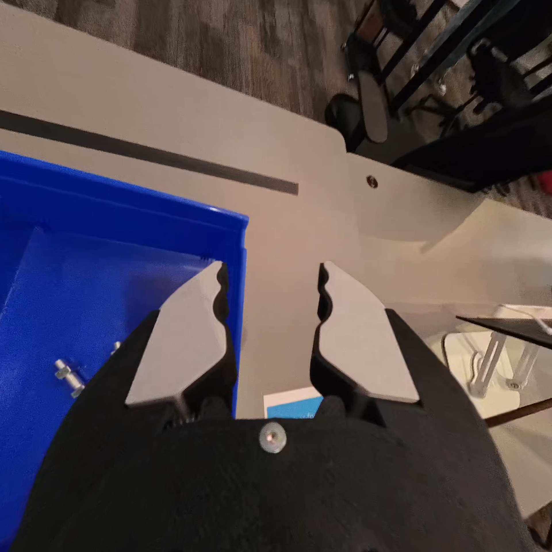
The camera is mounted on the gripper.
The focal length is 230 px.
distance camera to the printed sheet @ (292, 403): 29.9 centimeters
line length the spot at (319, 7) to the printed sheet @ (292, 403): 296.9 centimeters
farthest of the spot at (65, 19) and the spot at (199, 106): The spot at (65, 19)
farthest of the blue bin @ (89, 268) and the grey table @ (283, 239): The grey table
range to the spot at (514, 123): 49.5 centimeters
